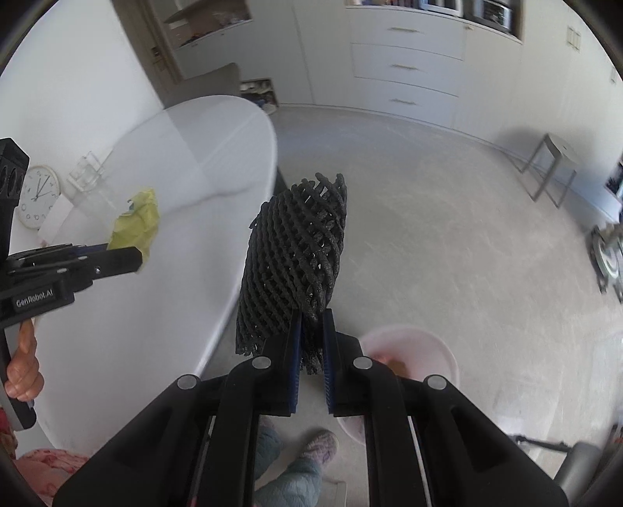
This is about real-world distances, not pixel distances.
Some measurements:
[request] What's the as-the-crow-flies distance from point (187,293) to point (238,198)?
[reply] Estimated: 0.163m.
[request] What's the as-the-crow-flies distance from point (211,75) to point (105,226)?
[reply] Estimated: 0.674m.
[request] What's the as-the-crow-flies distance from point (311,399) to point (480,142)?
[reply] Estimated: 2.087m.
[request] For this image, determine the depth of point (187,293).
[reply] The depth is 0.291m.
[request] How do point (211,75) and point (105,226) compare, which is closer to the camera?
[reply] Pretty sure it's point (105,226).
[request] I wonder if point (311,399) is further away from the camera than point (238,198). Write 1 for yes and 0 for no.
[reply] 1
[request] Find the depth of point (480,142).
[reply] Somewhere near 1.411m.
